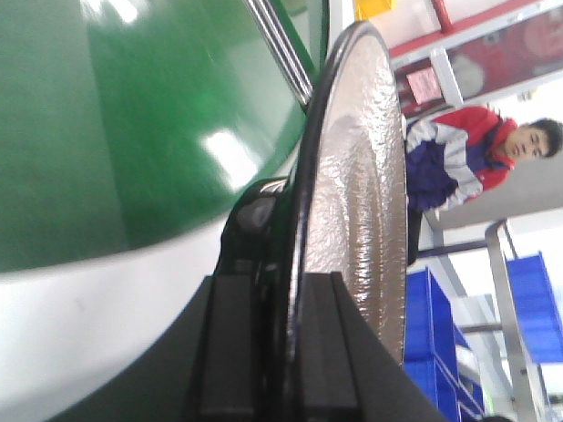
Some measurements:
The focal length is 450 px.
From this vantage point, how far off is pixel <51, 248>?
About 30.2 centimetres.
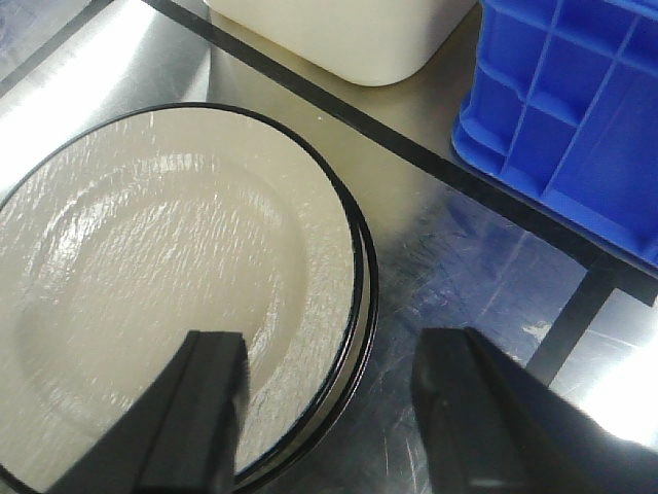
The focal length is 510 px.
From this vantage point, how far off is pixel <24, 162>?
About 40.8 centimetres.
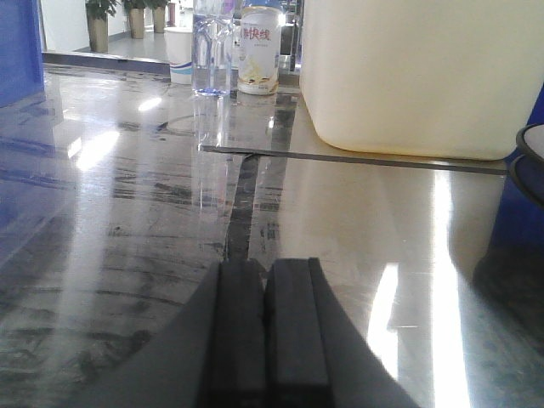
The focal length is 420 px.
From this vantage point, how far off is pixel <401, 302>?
About 23.2 centimetres.
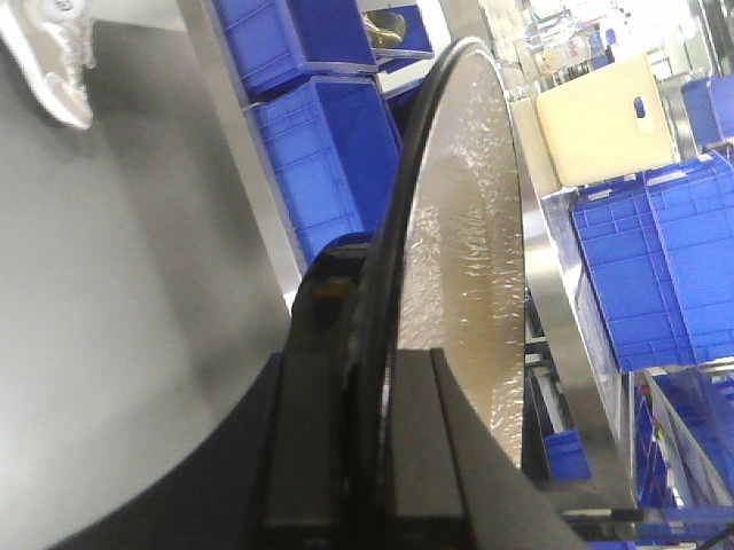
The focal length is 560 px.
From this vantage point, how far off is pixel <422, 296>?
About 20.1 centimetres.
